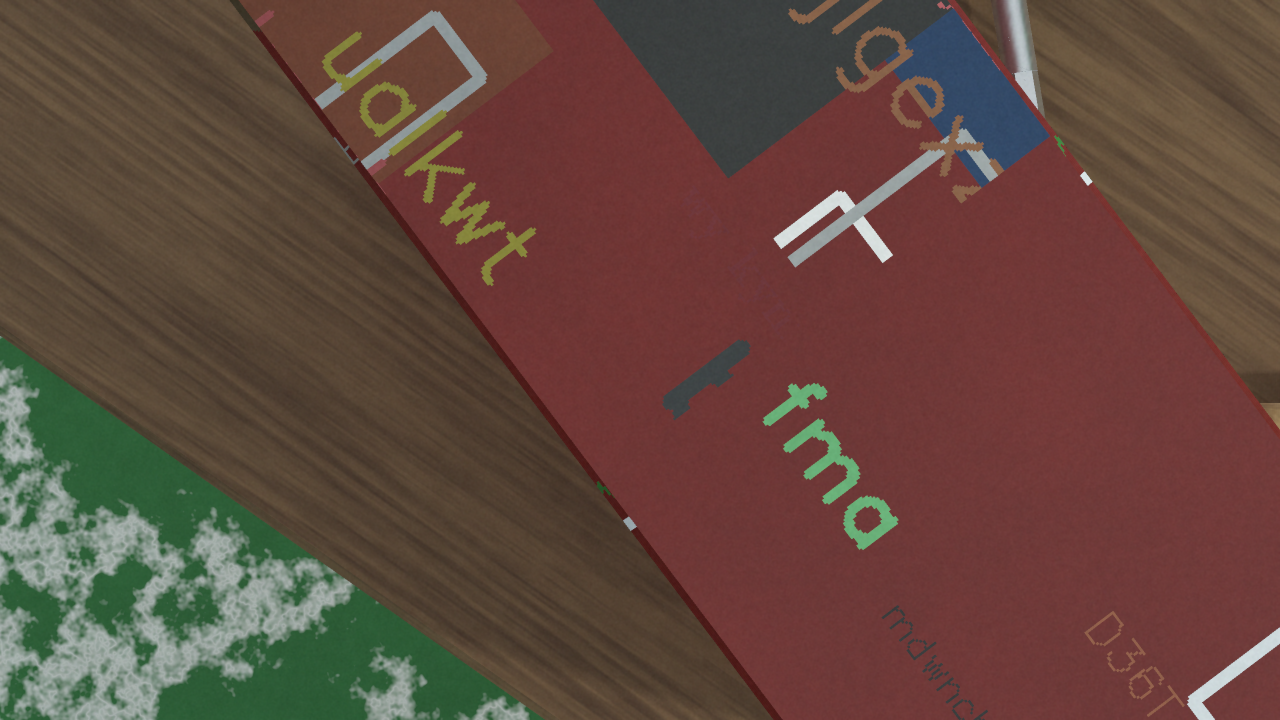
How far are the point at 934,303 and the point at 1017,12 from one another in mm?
204

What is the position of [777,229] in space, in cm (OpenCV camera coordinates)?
(1.4, -1.3, 22.1)

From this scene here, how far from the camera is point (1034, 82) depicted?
1.350 ft

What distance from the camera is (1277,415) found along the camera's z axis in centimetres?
40.5

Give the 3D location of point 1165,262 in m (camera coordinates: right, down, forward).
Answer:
(0.104, -0.019, 0.425)

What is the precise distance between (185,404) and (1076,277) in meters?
0.246

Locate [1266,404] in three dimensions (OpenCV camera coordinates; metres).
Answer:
(0.120, 0.009, 0.411)

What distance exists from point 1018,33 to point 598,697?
0.153 meters

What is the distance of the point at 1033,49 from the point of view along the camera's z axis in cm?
41.2

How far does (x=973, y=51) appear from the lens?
221 millimetres

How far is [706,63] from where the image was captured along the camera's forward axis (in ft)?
0.724

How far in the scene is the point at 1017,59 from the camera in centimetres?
41.1

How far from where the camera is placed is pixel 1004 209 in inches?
8.69

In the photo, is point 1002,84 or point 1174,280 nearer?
point 1002,84

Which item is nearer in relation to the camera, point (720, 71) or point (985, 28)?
point (720, 71)

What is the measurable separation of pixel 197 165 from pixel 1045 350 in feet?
0.803

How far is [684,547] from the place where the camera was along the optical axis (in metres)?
0.221

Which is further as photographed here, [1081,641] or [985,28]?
[985,28]

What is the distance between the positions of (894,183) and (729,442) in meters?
0.032

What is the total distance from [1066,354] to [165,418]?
247 millimetres

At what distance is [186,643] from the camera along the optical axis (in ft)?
3.479
